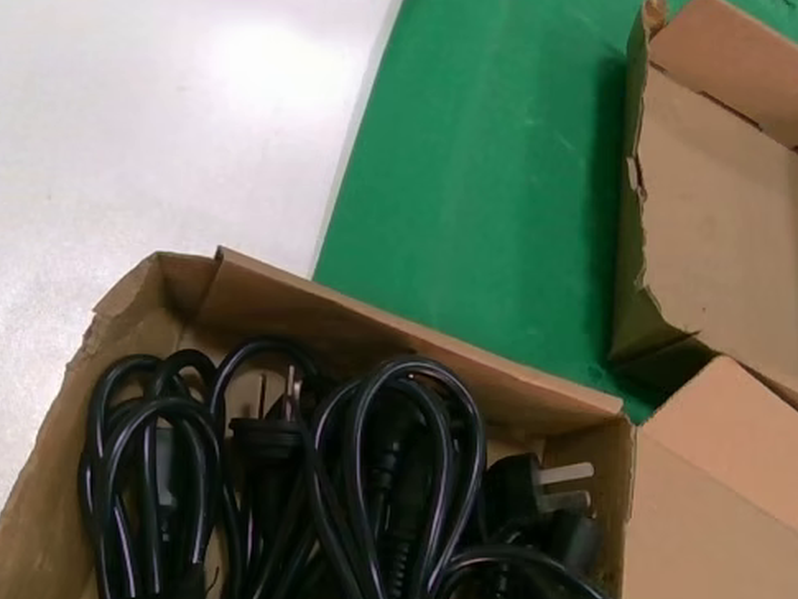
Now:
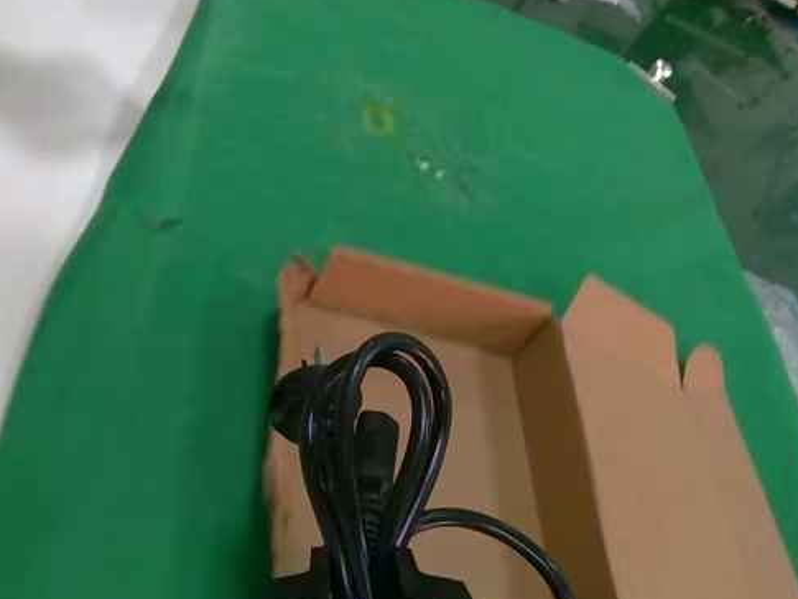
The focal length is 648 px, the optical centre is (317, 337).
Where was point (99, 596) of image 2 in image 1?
[458, 244]
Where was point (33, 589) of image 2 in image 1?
[406, 220]
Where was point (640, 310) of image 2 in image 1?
out of view
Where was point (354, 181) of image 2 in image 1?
out of view
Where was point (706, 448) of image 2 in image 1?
out of view
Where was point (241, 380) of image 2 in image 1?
[575, 107]
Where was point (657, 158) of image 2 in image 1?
out of view
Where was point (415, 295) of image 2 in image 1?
[757, 64]
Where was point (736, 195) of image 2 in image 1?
out of view
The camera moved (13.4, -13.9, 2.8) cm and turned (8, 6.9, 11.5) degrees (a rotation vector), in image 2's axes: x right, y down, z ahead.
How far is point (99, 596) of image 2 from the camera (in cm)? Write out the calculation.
Match in image 1: (458, 244)
Lens distortion: small
Without the rotation = (458, 244) rotated by (-8, -6.9, -11.5) degrees = (365, 318)
Disparity in y = 318 - 596 = -278 px
Pixels from centre = 318 - 337 = -19 px
Depth = (focal length · move down - pixels from centre · move ahead) / disparity = (648 · (-13.9) - (-19) · 2.8) / (-278) = (-9007.2 - (-53.2)) / (-278) = -8954 / (-278) = 32.2 cm
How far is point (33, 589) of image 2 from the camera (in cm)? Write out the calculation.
Match in image 1: (406, 220)
Lens distortion: small
Without the rotation = (406, 220) rotated by (-8, -6.9, -11.5) degrees = (311, 305)
Disparity in y = 305 - 589 = -284 px
Pixels from centre = 305 - 337 = -32 px
Depth = (focal length · move down - pixels from centre · move ahead) / disparity = (648 · (-13.9) - (-32) · 2.8) / (-284) = (-9007.2 - (-89.6)) / (-284) = -8917.6 / (-284) = 31.4 cm
